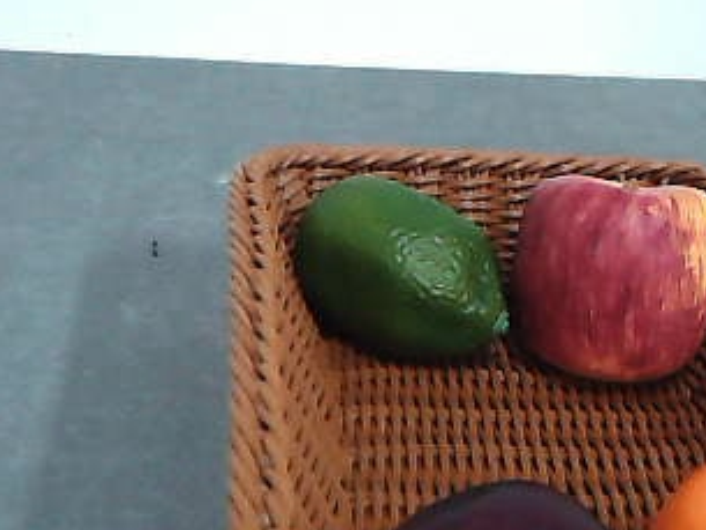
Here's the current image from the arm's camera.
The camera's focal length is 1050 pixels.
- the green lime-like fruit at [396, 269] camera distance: 13.9 inches.
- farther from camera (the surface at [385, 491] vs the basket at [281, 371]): The surface at [385, 491].
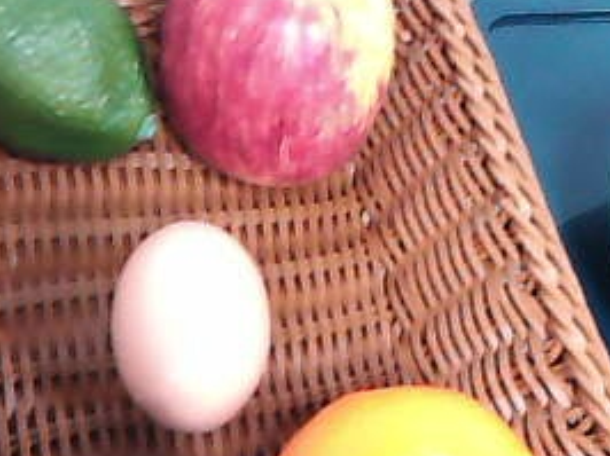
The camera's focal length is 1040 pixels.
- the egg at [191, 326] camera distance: 10.8 inches.
